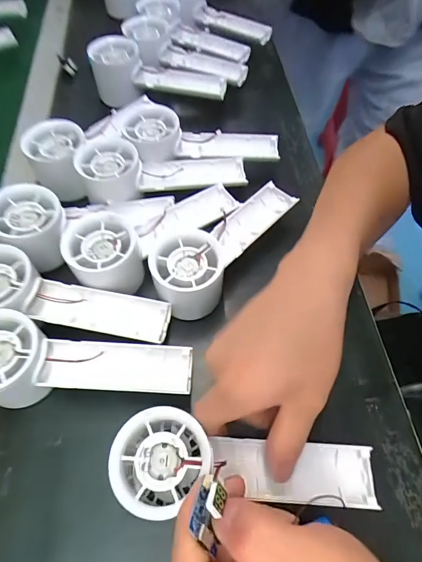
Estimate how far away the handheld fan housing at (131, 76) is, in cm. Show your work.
Opposite edges: (97, 89), (225, 80)
True size ≈ 15.2 cm
Apparent size = √((225 − 97)² + (89 − 80)²) = 128 px
Focal length ≈ 360 px
Depth = focal length × true size / apparent size = 360 × 15.2 / 128 = 42.8 cm
